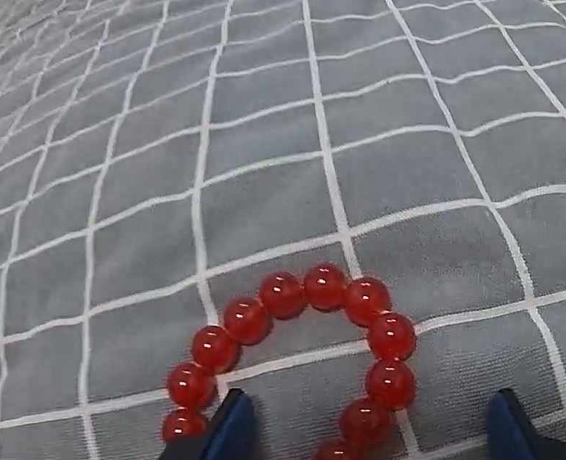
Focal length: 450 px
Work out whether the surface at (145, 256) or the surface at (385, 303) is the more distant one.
surface at (145, 256)
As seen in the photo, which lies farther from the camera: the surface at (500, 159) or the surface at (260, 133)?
surface at (260, 133)
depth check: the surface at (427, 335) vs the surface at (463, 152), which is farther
surface at (463, 152)
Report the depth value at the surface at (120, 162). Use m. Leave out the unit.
0.192
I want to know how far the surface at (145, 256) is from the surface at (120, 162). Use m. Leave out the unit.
0.057
